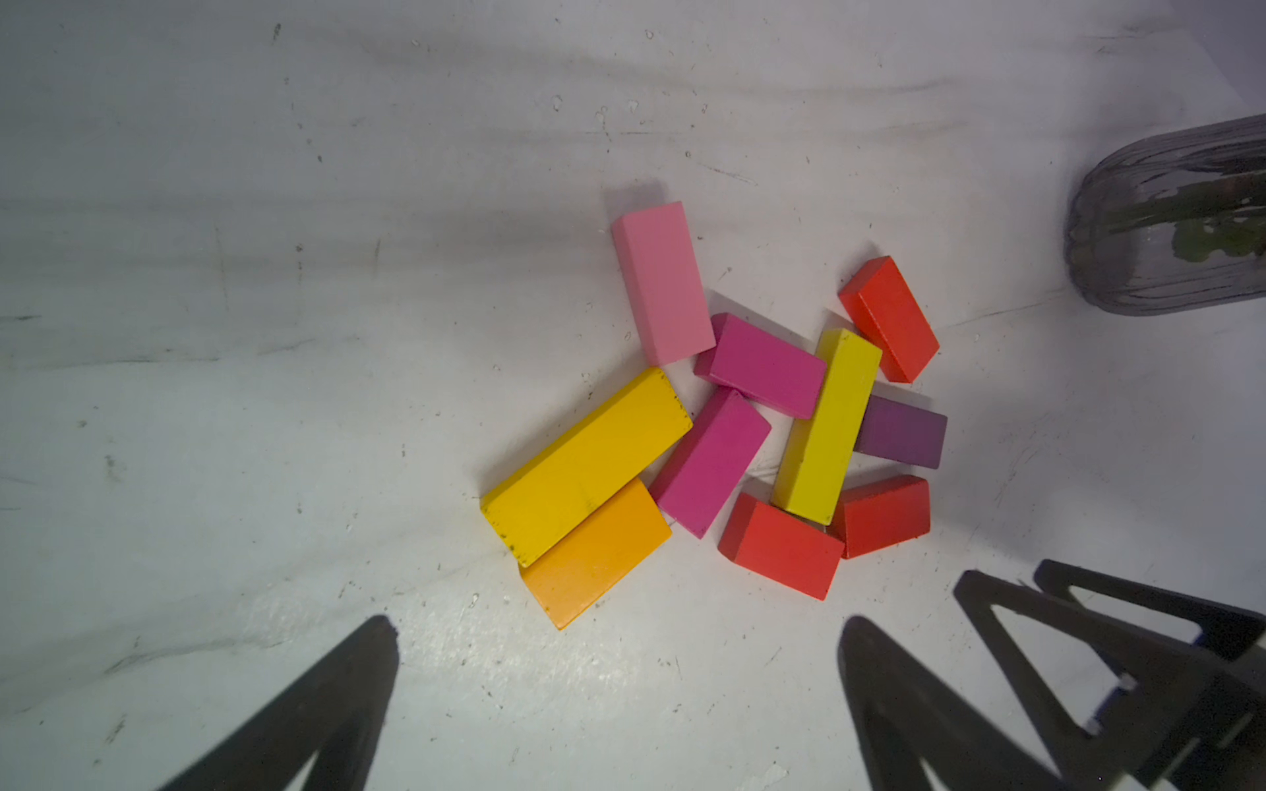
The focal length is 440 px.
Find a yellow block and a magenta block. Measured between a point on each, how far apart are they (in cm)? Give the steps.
Yellow block: at (560, 487), depth ≈ 17.5 cm
Magenta block: at (705, 468), depth ≈ 19.6 cm
Difference across the image ≈ 6.1 cm
Depth difference = 19.6 - 17.5 = 2.1 cm
Total distance = √(difference across the image² + depth difference²) = √(6.1² + 2.1²) = 6.5 cm
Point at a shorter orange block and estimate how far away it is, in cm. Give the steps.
Pixel: (569, 578)
Opposite edges: (538, 601), (656, 507)
Size in the image = √((656 - 538)² + (601 - 507)²) = 151 px
Physical size ≈ 5.8 cm
Depth = focal length × physical size / size in the image = 440 × 5.8 / 151 = 16.9 cm
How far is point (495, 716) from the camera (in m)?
0.186
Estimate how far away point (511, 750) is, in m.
0.189
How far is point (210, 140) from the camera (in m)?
0.145
